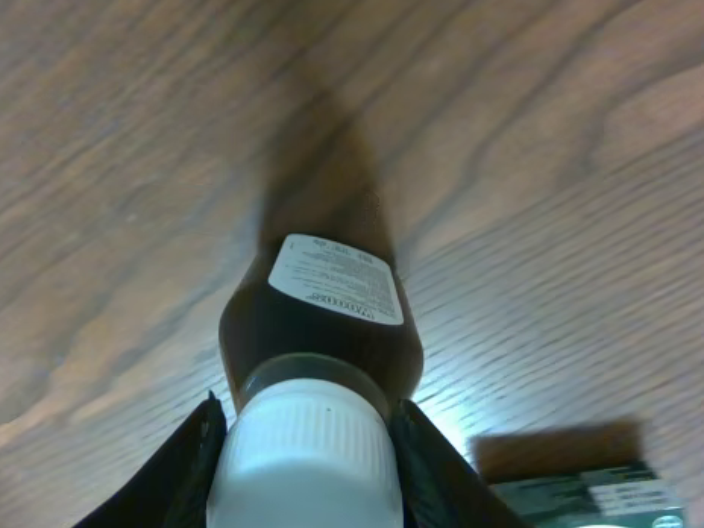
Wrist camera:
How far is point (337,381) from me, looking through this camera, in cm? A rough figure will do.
9

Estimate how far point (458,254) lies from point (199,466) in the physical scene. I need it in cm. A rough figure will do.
12

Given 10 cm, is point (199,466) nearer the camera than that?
Yes

